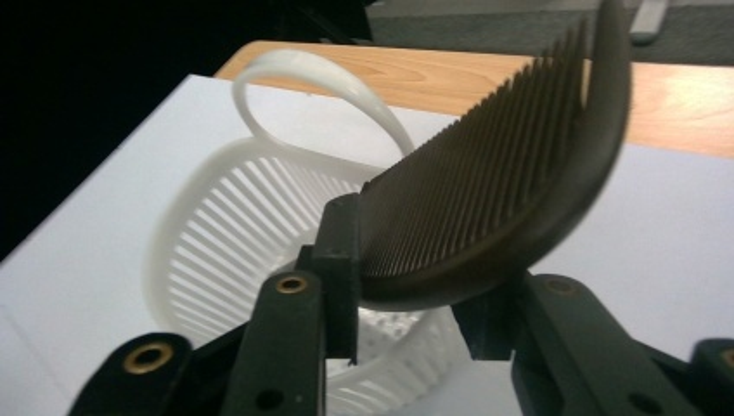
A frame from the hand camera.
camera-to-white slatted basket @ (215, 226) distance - 7.9 in
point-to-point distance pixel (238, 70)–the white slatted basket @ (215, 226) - 12.7 in
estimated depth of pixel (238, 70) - 18.1 in
